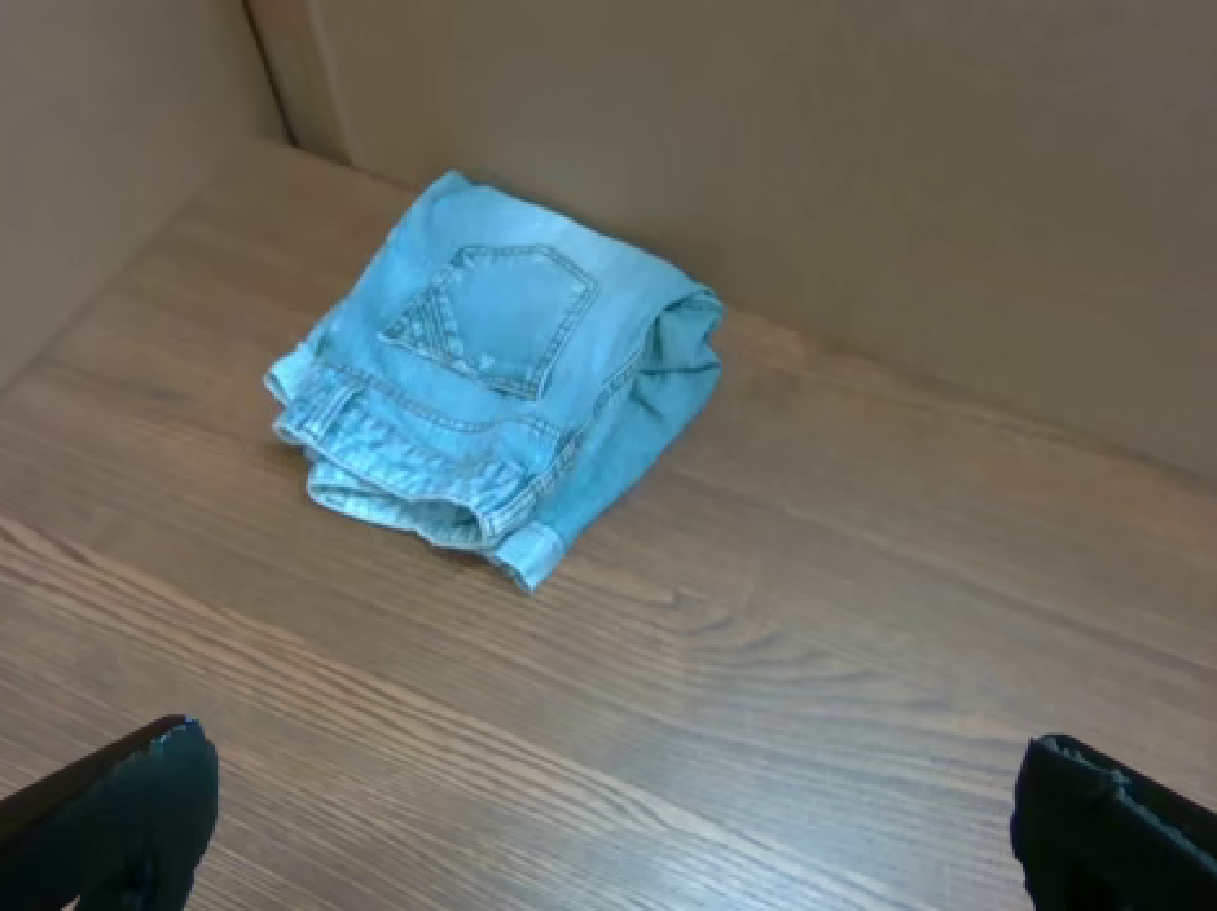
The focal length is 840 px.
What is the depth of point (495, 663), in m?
0.508
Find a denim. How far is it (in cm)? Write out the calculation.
Location: (490, 389)
Endpoints: (369, 522), (613, 241)
Span in pixels = √((613 − 369)² + (522 − 241)²) = 372 px
True span ≈ 26.8 cm
Distance = focal length × true span / span in pixels = 840 × 26.8 / 372 = 60.5 cm
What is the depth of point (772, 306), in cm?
66.2
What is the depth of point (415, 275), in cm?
60.7
